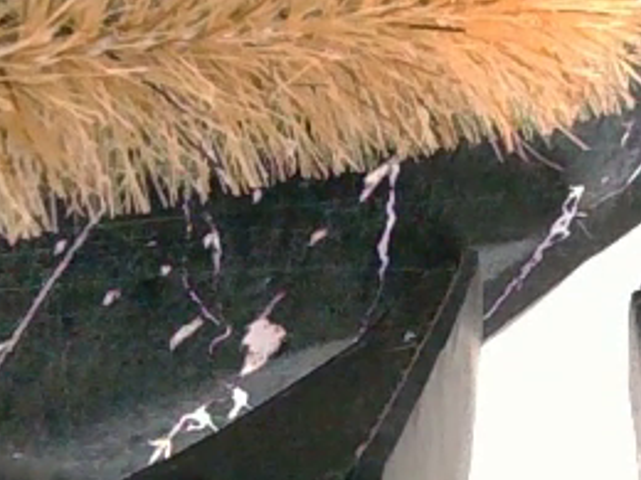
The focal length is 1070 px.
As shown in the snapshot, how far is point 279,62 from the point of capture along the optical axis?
90 mm

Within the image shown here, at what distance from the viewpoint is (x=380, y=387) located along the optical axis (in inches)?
3.85

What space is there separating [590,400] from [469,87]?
101 mm

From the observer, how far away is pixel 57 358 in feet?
0.431

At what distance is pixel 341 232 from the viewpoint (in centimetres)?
13.5

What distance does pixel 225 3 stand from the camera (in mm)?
88

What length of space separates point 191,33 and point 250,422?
3.2 centimetres

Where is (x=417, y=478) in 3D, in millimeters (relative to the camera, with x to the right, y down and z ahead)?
(9, 21, 95)

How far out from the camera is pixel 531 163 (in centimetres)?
14.0

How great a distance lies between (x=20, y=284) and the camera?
0.401 ft

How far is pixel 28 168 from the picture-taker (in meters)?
0.084

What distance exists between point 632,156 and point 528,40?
0.054 meters

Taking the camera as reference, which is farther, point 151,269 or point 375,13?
point 151,269

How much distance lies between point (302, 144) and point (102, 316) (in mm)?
45

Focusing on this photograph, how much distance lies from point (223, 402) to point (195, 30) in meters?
0.071

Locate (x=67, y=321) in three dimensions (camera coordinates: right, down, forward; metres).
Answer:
(-0.027, 0.009, 0.128)

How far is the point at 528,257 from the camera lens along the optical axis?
153 mm

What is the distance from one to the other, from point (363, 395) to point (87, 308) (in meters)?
0.043

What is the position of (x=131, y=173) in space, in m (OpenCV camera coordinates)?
(-0.014, -0.005, 0.088)
